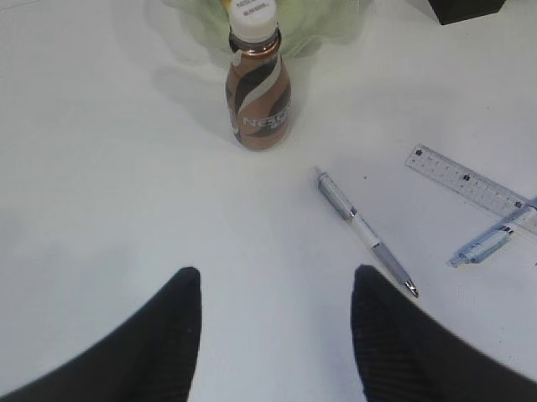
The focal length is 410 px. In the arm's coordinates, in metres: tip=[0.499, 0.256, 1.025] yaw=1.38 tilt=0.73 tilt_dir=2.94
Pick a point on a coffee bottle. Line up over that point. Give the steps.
Coffee bottle: pixel (257, 79)
Where the gripper would land: (270, 328)
Offset right in the picture ~ -0.012 m
Offset up in the picture ~ 0.175 m
Picture right, in the arm's axes = (cos(yaw), sin(yaw)) = (cos(1.38), sin(1.38)) = (0.190, 0.982)
Picture up, in the arm's axes = (-sin(yaw), cos(yaw)) = (-0.982, 0.190)
Move = offset right * picture right + offset up * picture up = -0.012 * (0.190, 0.982) + 0.175 * (-0.982, 0.190) = (-0.174, 0.021) m
Goal = tip + move = (0.499, 0.256) + (-0.174, 0.021) = (0.325, 0.277) m
Length of the move = sqrt((-0.174)**2 + 0.021**2) = 0.175 m
Lined up before moving (within 0.02 m)? 0.175 >= 0.02, so no
